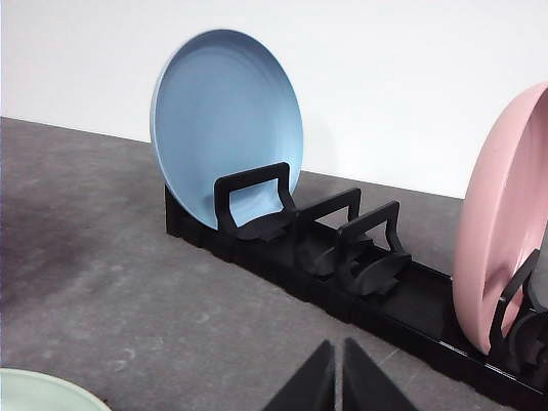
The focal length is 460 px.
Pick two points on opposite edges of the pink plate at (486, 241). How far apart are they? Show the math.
Physical size ~ 17.2 cm
Edges: (469, 339), (542, 83)
Size in pixels = sqrt((542 - 469)**2 + (339 - 83)**2) = 266 px
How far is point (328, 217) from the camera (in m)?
0.592
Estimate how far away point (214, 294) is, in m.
0.406
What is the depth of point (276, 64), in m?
0.506
